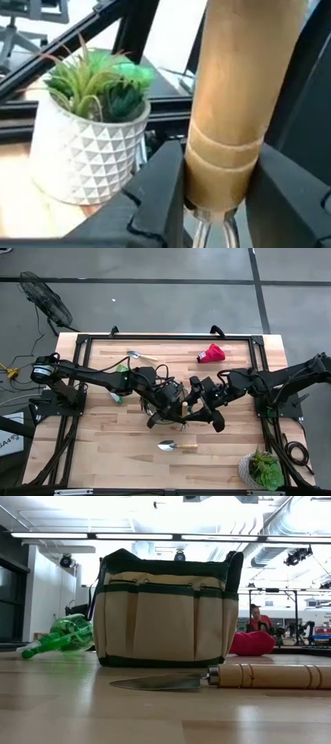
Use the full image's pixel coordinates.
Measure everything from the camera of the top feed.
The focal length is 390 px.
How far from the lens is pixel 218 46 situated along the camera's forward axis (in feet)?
0.24

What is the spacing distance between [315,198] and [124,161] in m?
0.43

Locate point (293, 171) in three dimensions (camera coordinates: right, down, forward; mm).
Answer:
(28, 10, 84)

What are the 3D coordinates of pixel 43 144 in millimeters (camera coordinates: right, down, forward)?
(-145, 24, 470)

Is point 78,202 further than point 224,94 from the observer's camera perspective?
Yes

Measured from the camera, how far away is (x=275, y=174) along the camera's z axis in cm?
8.3

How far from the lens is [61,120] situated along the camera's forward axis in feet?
1.44

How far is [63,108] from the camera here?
440mm

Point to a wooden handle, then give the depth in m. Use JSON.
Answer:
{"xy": [240, 95], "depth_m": 0.077}

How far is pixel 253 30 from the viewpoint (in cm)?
6.8

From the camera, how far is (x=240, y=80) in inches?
2.94

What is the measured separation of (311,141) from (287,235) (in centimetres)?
242.7

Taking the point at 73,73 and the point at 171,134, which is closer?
the point at 73,73

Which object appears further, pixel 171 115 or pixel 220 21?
pixel 171 115

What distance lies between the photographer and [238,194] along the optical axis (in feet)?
0.31

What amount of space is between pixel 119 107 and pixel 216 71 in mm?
383

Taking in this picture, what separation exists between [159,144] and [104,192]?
241 mm

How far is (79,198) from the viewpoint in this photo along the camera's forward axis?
1.621ft
